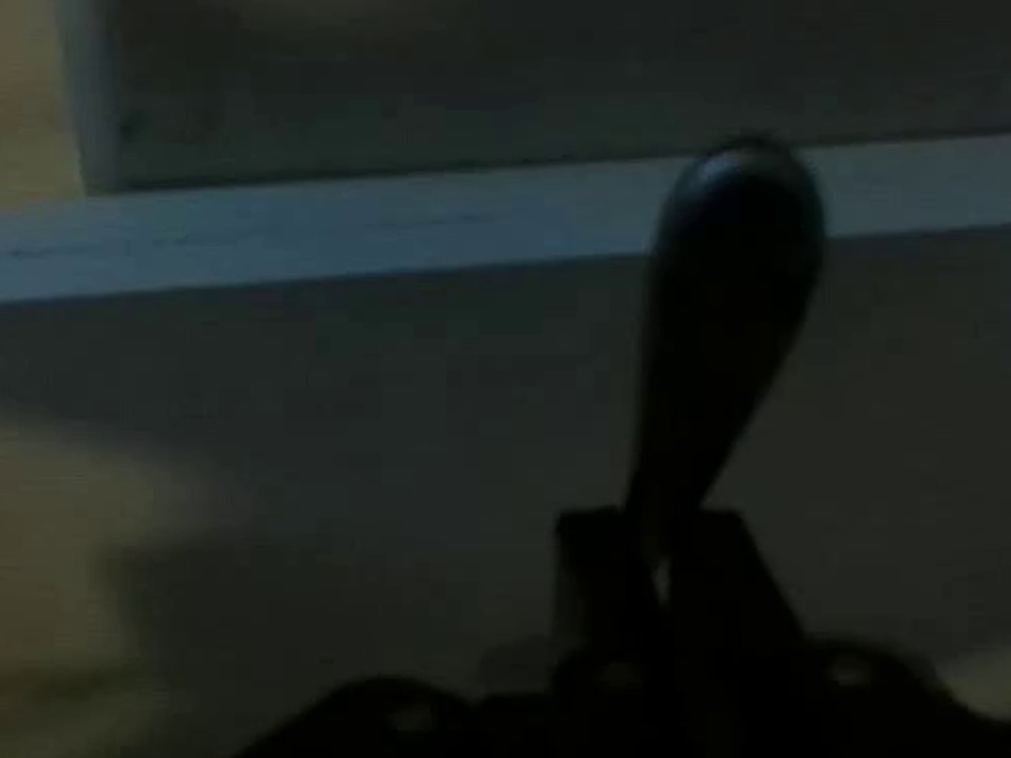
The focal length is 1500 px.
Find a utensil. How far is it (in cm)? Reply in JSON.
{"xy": [732, 284], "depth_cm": 11.2}
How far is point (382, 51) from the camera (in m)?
0.157
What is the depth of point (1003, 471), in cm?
27.2
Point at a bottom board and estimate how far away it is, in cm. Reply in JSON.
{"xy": [300, 231], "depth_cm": 17.4}
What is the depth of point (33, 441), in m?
0.200
